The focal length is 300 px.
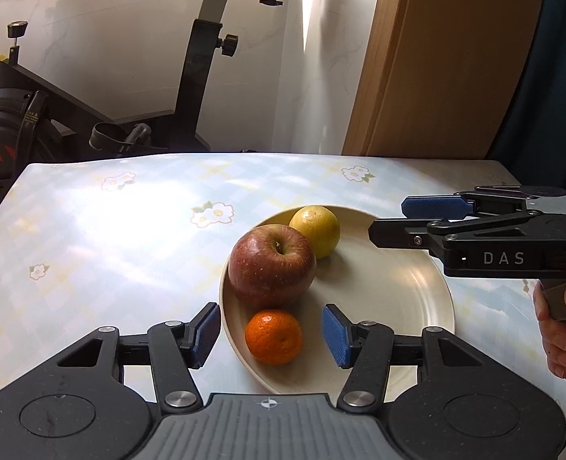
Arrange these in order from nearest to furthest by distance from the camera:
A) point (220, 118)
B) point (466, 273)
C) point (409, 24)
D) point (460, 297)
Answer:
point (466, 273), point (460, 297), point (409, 24), point (220, 118)

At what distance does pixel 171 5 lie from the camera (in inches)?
25.71

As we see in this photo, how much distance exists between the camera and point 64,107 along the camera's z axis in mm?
536

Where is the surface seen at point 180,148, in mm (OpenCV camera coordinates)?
(-255, -206, 711)

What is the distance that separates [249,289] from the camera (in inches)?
7.96

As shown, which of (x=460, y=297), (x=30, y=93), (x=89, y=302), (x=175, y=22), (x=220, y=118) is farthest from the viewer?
(x=220, y=118)

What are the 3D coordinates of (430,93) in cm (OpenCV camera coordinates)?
(23.1, -21.2, 39.7)

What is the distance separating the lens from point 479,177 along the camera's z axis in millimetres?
450

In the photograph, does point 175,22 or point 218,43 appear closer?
point 218,43

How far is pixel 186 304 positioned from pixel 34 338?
0.476 feet

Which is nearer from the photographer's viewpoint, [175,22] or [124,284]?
[124,284]

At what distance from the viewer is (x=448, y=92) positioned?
0.40 meters

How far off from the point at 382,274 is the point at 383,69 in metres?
0.29

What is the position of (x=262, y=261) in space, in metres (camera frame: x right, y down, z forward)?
(-0.013, 0.021, 0.199)

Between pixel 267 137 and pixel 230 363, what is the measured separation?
0.97 m

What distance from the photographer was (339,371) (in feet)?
0.67

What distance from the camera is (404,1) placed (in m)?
0.29

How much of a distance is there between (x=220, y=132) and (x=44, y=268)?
862 millimetres

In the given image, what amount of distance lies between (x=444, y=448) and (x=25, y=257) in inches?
13.99

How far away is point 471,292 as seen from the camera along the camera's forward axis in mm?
273

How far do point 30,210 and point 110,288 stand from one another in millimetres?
186

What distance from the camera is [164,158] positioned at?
374 millimetres

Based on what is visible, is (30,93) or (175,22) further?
(175,22)
